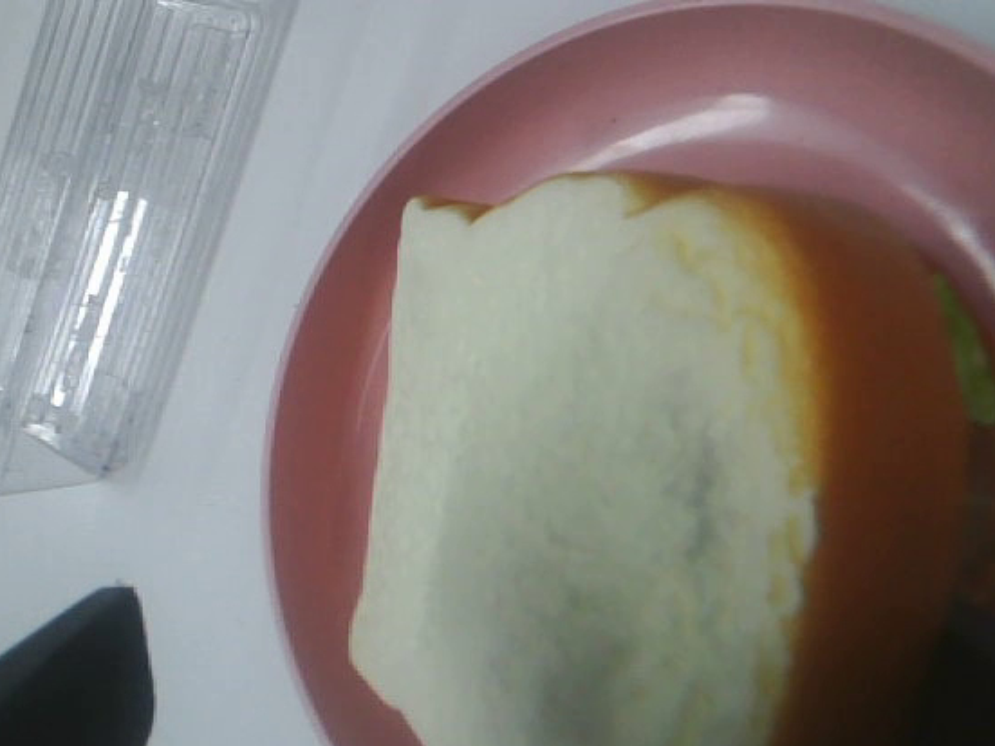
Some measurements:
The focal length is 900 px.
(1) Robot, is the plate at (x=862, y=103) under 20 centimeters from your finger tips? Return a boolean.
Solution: True
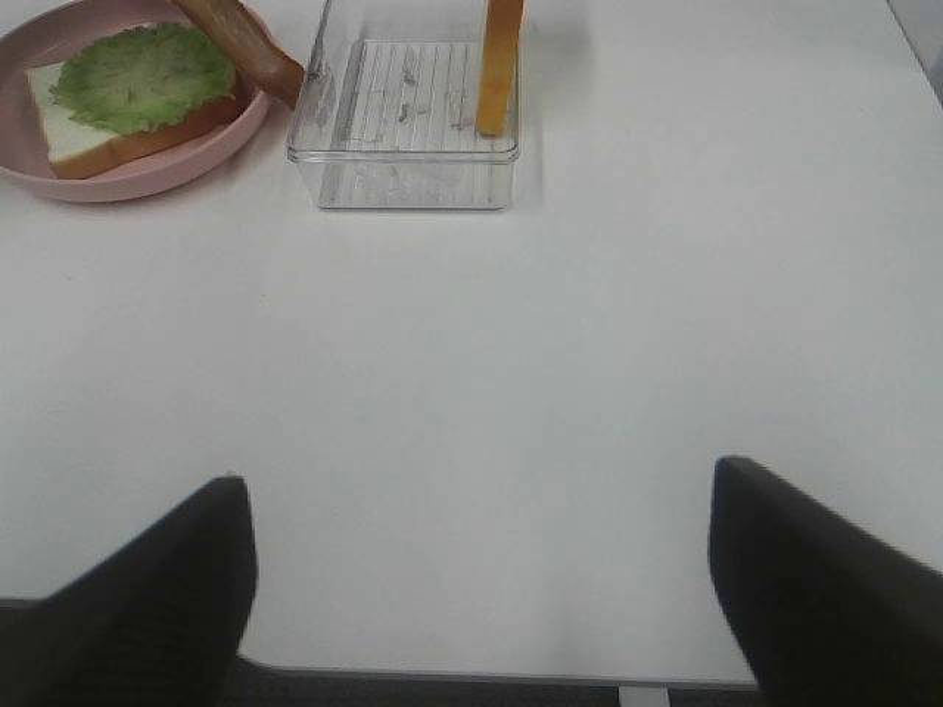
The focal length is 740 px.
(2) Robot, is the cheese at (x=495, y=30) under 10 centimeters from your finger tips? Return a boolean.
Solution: False
